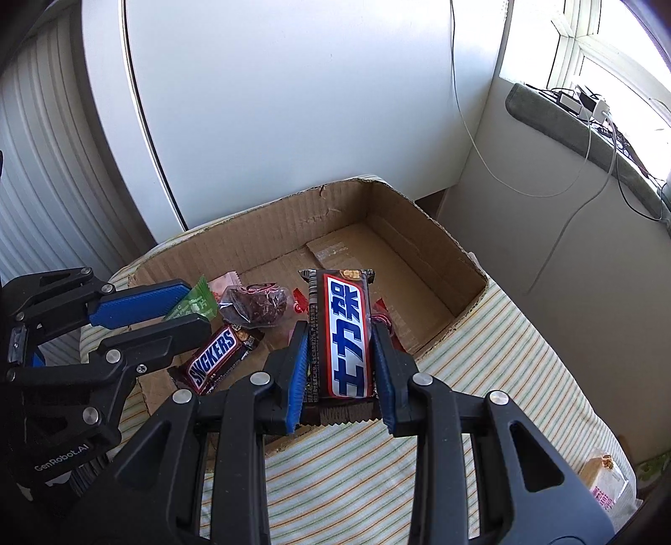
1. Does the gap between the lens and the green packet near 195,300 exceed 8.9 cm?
Yep
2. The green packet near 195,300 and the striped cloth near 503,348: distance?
About 26.2 cm
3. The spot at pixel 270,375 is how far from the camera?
About 8.0 cm
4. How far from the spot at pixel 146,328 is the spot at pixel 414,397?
About 10.7 cm
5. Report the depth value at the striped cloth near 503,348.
About 20.8 cm
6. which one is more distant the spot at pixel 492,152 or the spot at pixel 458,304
The spot at pixel 492,152
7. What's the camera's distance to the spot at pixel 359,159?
About 37.5 cm
